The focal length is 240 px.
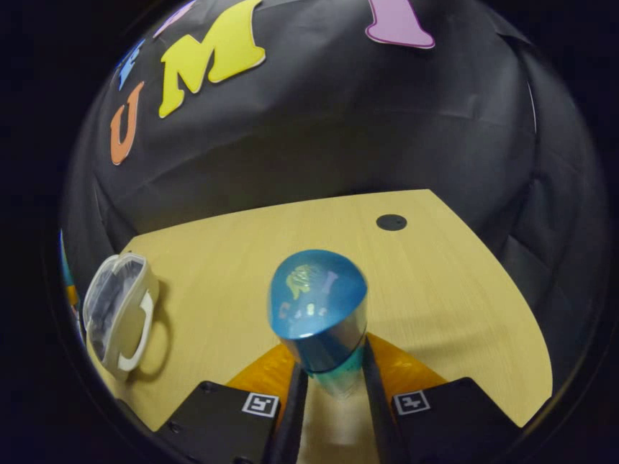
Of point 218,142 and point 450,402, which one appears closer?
point 450,402

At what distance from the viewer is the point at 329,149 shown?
0.549 m

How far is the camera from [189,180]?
0.629m

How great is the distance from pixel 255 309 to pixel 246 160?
1.456 ft

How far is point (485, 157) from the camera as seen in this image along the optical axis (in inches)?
19.28

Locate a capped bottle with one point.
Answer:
(319,314)

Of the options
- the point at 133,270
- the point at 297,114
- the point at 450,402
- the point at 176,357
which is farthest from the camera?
the point at 297,114

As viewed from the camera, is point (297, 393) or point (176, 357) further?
point (176, 357)

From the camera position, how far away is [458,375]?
15.7 cm

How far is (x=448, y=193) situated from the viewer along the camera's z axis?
0.573 meters

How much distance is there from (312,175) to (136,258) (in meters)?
0.458

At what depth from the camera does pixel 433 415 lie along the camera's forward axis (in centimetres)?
4.9

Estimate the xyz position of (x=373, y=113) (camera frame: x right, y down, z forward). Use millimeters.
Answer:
(142, -324, 482)

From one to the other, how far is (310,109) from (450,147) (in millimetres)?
361

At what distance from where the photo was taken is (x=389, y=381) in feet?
0.268

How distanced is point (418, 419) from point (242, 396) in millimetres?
70

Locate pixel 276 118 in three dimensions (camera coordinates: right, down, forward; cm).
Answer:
(-8.5, -31.5, 51.2)

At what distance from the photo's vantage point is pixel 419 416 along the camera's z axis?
0.166 feet
